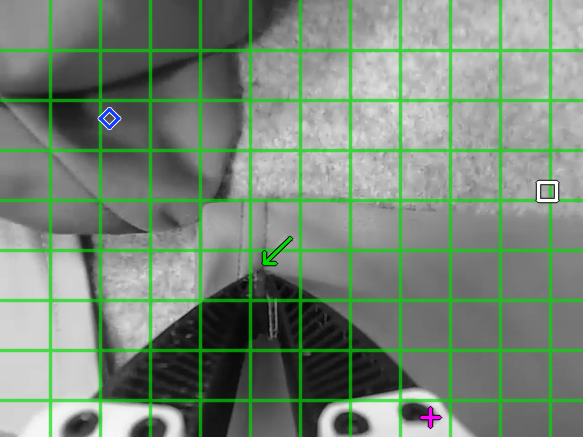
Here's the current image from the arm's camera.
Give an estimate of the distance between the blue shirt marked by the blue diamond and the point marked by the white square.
14.2 cm.

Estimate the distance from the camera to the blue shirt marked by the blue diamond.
12.8 cm.

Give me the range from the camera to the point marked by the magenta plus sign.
7.3 cm.

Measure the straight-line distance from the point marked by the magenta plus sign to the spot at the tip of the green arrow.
6.6 cm.

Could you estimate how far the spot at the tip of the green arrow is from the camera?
12.8 cm.

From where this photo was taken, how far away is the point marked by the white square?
13.7 cm.

